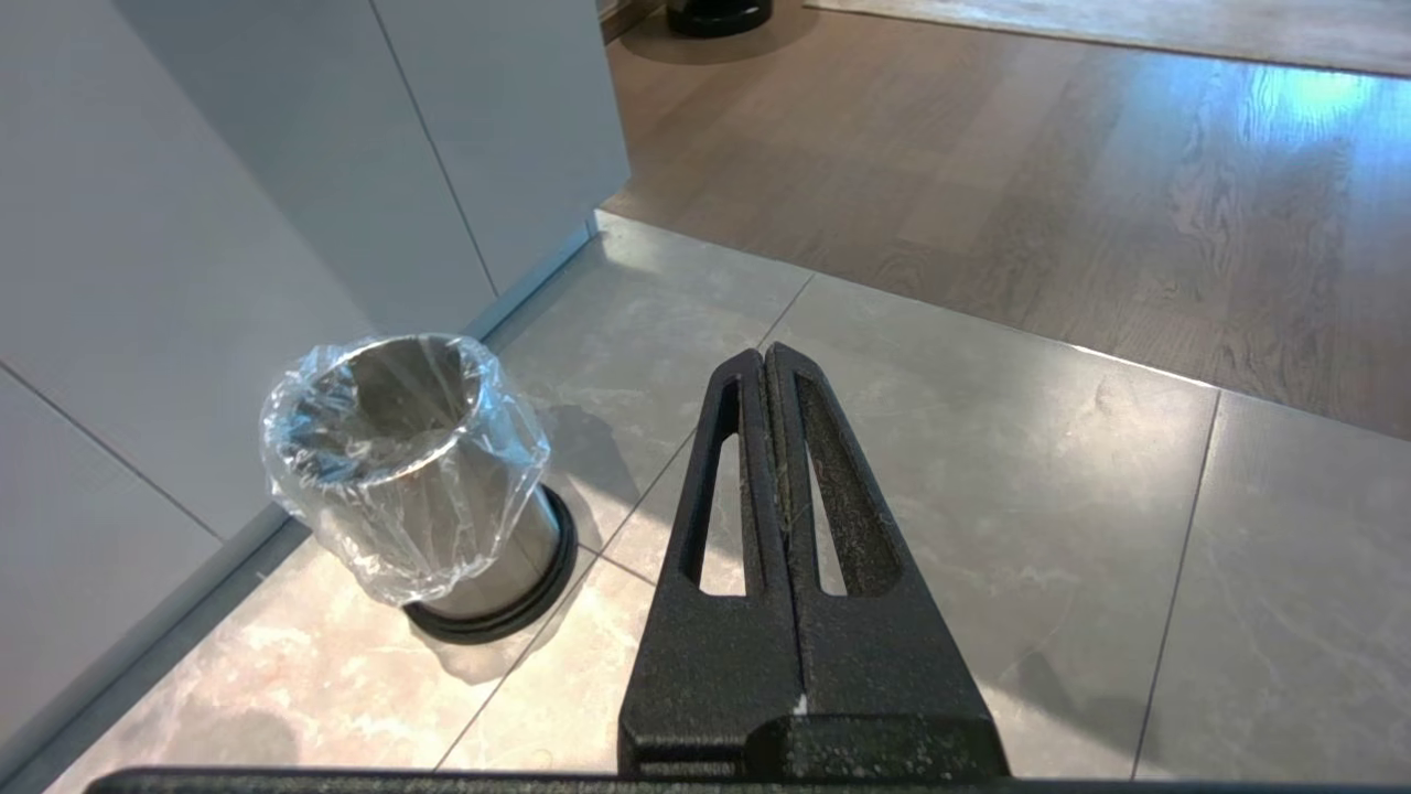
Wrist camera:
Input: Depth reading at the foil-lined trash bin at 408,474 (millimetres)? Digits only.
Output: 610
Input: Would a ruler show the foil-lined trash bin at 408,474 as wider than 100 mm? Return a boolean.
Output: true
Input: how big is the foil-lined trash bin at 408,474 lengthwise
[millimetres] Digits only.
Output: 373
